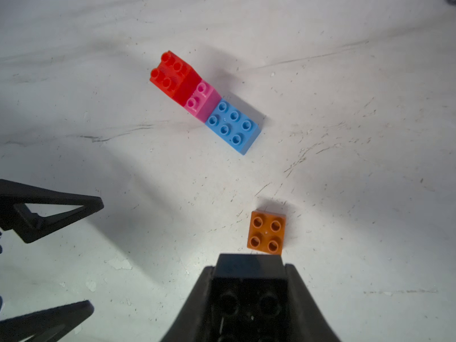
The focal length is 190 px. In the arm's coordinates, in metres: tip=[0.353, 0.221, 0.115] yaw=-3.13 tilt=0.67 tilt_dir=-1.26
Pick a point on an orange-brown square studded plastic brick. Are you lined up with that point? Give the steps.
Orange-brown square studded plastic brick: pixel (266, 230)
Spot straight below the gripper: (248, 276)
Error right in the picture: about -0.002 m
Error up in the picture: about 0.010 m
Picture right, in the arm's axes = (cos(yaw), sin(yaw)) = (cos(-3.13), sin(-3.13)) = (-1.000, -0.012)
Picture up, in the arm's axes = (-sin(yaw), cos(yaw)) = (0.012, -1.000)
Move = error right * picture right + error up * picture up = -0.002 * (-1.000, -0.012) + 0.010 * (0.012, -1.000) = (0.002, -0.010) m
New position = tip + move = (0.353, 0.221) + (0.002, -0.010) = (0.355, 0.211) m
Distance to move = sqrt(0.002^2 + (-0.010)^2) = 0.010 m
Lined up (within 0.02 m)? 0.010 < 0.02, so yes
